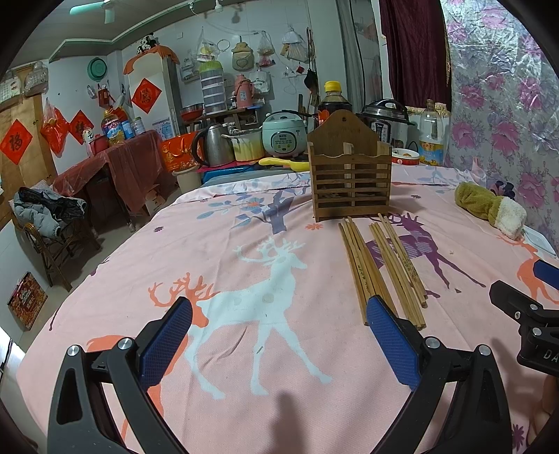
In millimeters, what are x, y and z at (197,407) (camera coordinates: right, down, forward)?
(-64, 132, 119)

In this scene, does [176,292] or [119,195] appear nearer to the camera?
[176,292]

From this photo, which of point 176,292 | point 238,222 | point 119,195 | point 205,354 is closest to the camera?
point 205,354

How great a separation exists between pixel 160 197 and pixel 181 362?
2.142m

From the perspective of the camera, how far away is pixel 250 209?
455 millimetres

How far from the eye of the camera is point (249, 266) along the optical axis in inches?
10.99

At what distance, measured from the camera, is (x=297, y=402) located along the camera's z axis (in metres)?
0.125

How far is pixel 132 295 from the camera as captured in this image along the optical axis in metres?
0.237

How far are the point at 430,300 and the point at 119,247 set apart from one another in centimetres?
55.2

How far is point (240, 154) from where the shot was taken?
3.276ft

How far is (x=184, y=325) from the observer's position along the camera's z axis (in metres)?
0.096

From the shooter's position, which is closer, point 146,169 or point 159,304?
point 159,304

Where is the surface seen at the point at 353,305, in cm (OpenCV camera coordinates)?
(7.5, 6.9, 20.5)

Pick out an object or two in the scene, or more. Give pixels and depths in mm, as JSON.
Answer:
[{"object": "slatted wooden chopstick holder", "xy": [349, 178], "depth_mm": 343}, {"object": "pink deer-print tablecloth", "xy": [245, 402], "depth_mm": 126}, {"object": "kettle", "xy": [213, 147], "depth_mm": 972}, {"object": "rice cooker", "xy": [283, 134], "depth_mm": 880}]

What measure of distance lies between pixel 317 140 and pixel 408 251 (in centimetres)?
25.1

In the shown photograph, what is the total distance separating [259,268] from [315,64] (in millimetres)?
2349

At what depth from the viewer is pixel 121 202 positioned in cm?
144.7

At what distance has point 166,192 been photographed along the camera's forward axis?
2018 millimetres
